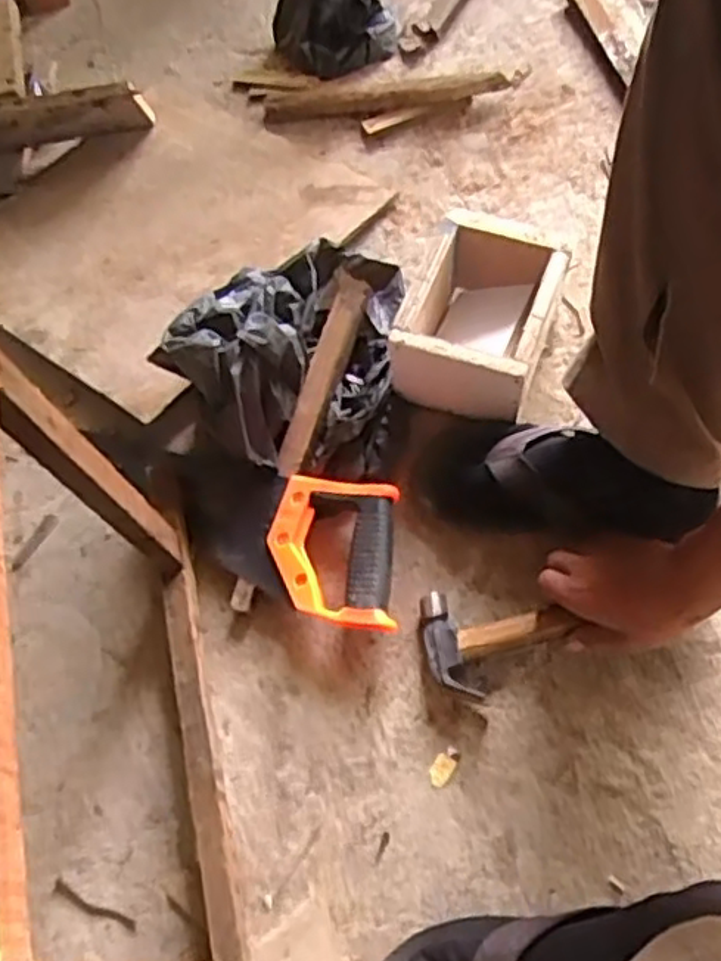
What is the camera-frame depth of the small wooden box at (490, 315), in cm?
80.1
